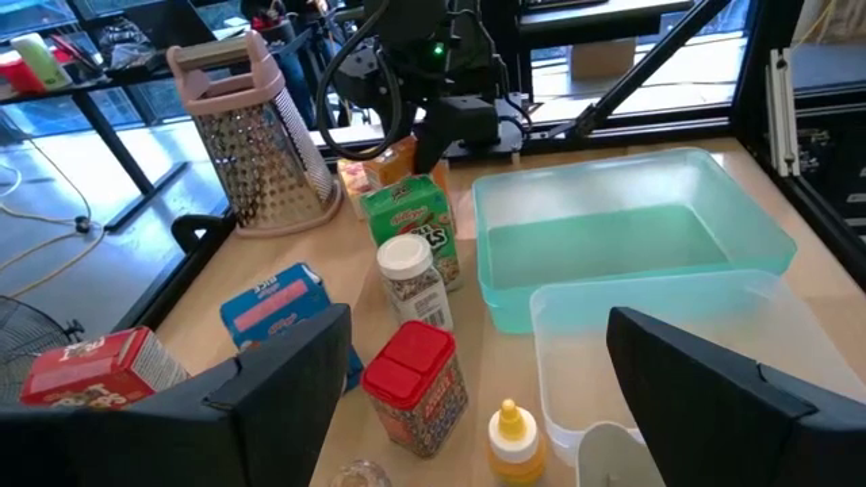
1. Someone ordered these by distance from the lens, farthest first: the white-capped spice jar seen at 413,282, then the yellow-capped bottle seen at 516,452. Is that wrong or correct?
Correct
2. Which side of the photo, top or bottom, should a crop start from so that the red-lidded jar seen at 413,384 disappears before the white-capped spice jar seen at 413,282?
Bottom
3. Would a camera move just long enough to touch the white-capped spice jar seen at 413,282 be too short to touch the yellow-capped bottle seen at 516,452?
No
